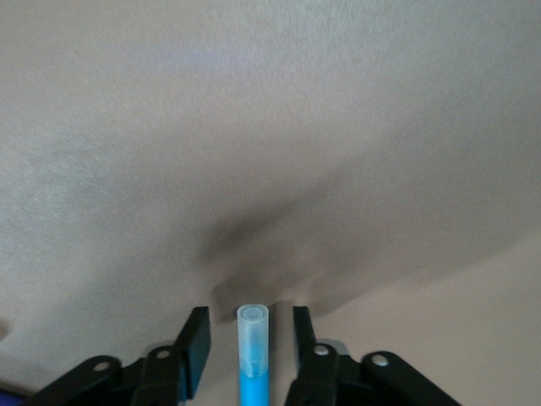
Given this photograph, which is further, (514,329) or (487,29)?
(514,329)

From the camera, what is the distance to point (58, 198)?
0.466 ft

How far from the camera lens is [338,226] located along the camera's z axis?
0.505ft

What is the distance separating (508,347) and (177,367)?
18.3 centimetres

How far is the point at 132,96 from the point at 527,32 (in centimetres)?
16.3

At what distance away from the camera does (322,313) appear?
0.169 meters

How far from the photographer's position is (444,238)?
0.159 metres

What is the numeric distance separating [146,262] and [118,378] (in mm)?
56

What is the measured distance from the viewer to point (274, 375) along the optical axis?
0.588ft

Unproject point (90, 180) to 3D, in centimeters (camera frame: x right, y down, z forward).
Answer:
(-7.9, -1.0, 14.1)

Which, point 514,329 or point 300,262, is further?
point 514,329

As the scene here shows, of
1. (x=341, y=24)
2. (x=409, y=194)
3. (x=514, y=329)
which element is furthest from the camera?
(x=514, y=329)

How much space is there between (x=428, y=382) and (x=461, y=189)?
0.092 metres

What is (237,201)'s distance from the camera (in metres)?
0.147

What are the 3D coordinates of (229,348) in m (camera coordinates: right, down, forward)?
(-0.023, 0.076, 0.172)

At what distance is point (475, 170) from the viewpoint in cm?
14.9

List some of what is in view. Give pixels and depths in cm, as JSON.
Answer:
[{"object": "blue marker", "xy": [253, 359], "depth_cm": 15.6}, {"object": "brown table", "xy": [270, 127], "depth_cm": 13.8}]

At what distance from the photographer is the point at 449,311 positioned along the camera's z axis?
0.568 feet
